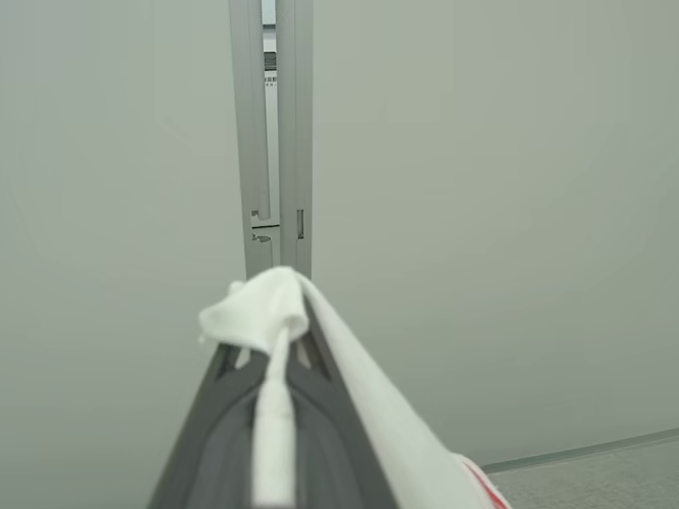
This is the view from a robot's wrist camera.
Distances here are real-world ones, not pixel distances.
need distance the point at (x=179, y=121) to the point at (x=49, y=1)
16 cm
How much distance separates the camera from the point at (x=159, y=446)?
61 cm
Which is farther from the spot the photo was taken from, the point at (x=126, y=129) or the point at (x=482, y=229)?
the point at (x=482, y=229)
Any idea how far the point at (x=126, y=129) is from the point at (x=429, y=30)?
33 cm
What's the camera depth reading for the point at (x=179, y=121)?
50 cm
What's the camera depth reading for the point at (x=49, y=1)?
43 cm
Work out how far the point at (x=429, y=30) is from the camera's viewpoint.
55 cm
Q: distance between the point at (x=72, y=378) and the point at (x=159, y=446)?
15 cm
